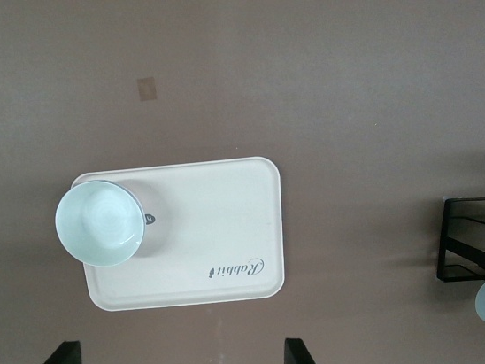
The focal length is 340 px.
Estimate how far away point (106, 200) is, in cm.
48.7
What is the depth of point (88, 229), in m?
0.50
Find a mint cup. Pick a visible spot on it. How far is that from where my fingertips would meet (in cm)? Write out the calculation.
Where the fingertips would meet: at (184, 346), depth ~ 16.4 cm
Mint cup: at (100, 217), depth ~ 49.5 cm
Ahead = object depth - fingertip depth = 49.5 - 16.4 = 33.1 cm
Right of the fingertips ~ -14.2 cm
Down from the fingertips ~ -6.1 cm
Straight-line distance = sqrt(ahead**2 + right**2 + down**2) = sqrt(33.1**2 + (-14.2)**2 + (-6.1)**2) = 36.5 cm
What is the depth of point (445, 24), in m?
0.45
